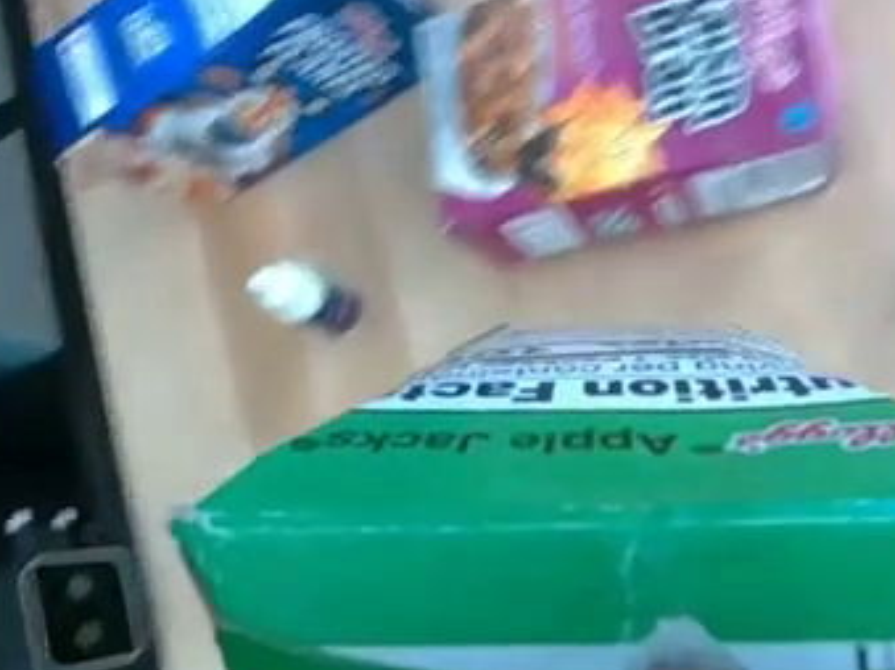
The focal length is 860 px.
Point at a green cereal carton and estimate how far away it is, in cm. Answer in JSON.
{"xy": [743, 526], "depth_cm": 5.1}
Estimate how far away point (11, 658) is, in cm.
29.5
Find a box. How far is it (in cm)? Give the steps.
Position in the image: (632, 88)
Opposite edges: (432, 130), (833, 82)
Apparent span = sqrt((833 - 432)^2 + (130 - 82)^2) = 404 px
True span: about 12.0 cm
Depth = focal length * true span / apparent span = 860 * 12.0 / 404 = 25.5 cm
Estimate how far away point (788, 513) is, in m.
0.051
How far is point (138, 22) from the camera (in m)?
0.271
